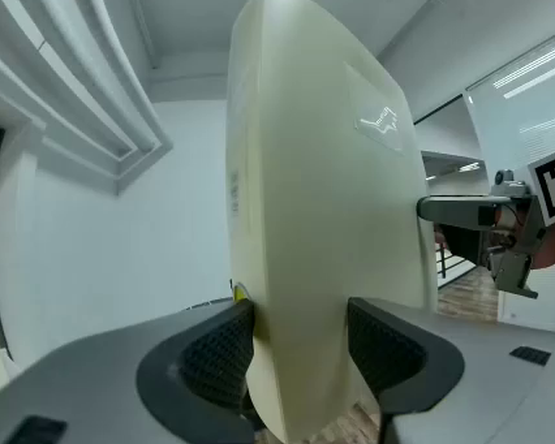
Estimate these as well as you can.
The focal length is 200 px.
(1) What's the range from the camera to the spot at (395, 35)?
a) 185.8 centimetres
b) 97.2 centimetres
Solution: a
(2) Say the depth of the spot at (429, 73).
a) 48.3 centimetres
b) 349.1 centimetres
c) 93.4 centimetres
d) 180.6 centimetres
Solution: d
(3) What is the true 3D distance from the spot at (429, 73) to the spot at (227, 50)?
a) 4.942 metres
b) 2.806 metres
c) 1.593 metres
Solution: b
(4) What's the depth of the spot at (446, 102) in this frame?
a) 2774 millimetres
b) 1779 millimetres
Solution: b
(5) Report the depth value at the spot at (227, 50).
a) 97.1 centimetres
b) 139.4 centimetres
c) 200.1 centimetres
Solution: c
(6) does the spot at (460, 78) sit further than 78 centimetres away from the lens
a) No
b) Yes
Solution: b
